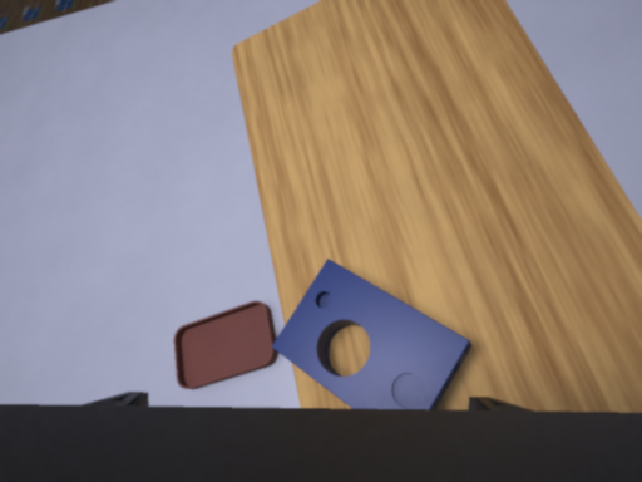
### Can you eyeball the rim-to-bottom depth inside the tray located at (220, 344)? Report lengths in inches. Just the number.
0.3

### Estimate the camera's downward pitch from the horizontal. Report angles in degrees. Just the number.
61

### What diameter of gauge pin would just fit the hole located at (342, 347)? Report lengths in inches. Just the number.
1.4

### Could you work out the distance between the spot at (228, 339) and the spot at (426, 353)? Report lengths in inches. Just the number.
6.2

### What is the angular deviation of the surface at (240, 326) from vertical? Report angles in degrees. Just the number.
90

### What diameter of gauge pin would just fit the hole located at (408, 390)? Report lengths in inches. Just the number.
0.8

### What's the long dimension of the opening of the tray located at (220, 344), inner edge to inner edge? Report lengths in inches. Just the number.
3.1

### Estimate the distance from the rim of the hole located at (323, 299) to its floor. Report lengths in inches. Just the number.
0.3

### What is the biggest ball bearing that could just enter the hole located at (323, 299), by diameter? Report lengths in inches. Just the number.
0.5

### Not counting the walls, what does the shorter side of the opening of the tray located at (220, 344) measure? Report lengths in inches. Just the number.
1.8

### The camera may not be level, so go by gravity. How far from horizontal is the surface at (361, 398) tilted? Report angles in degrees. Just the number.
0

